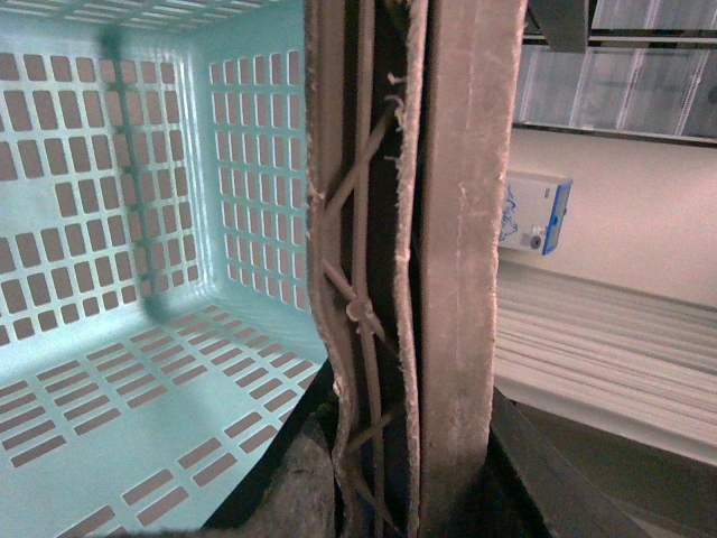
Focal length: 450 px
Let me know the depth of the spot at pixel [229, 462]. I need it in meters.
About 0.258 meters
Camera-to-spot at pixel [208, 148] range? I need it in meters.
About 0.347 meters
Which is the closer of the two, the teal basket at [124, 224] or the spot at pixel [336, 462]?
The spot at pixel [336, 462]
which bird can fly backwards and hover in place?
a hummingbird
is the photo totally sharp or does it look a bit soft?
it looks a bit soft, without much crisp detail.
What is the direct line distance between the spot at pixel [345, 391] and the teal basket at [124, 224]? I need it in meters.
About 0.308 meters
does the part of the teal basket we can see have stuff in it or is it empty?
the part in view looks empty.
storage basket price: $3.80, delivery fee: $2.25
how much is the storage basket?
$3.80
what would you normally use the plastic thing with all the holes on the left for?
it's a basket, normally used for holding or carrying things.
